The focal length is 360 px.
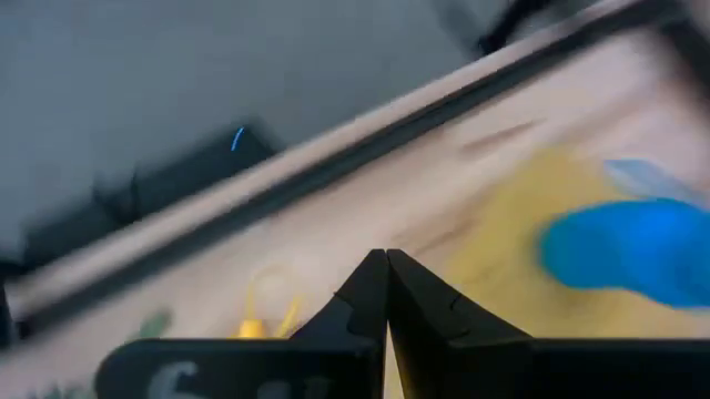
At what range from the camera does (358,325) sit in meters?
0.061

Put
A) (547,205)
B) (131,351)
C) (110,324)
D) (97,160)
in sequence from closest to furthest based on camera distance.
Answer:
(131,351)
(110,324)
(547,205)
(97,160)

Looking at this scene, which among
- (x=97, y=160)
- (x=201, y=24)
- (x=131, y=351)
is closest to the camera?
(x=131, y=351)

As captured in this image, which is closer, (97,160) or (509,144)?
(509,144)

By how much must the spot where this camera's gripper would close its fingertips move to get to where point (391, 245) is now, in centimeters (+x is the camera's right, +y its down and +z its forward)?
(2.0, 1.9, 21.4)

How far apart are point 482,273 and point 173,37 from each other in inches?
55.20

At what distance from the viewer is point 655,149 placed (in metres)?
0.379

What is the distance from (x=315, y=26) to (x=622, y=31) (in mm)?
1161

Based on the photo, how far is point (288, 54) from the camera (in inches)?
51.84

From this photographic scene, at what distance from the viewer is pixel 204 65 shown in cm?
127.2

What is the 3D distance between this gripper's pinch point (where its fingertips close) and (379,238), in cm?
21.4

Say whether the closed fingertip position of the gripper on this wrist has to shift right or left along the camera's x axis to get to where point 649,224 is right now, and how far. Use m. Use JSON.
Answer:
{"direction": "right", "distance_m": 0.181}

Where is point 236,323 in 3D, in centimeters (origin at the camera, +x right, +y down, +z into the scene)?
(-9.8, 9.8, 29.3)

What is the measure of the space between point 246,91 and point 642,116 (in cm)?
116.2

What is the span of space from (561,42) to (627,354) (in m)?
0.439

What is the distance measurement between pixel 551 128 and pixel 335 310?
14.97 inches

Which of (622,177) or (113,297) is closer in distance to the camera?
(113,297)

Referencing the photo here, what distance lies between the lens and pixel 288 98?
1276mm

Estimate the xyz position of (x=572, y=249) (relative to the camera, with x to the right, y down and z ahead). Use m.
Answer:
(0.180, 0.039, 0.298)

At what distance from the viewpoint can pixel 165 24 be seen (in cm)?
129.5

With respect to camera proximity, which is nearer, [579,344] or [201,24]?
[579,344]

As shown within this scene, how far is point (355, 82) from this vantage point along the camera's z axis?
4.329ft

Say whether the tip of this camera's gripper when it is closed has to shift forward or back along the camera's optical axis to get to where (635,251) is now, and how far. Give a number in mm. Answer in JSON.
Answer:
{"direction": "forward", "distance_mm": 122}

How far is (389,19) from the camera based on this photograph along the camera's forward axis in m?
1.404

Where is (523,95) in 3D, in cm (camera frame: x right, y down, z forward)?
(17.5, -11.3, 37.6)

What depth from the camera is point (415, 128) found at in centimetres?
34.2

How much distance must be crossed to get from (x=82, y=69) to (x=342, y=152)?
135.6 centimetres
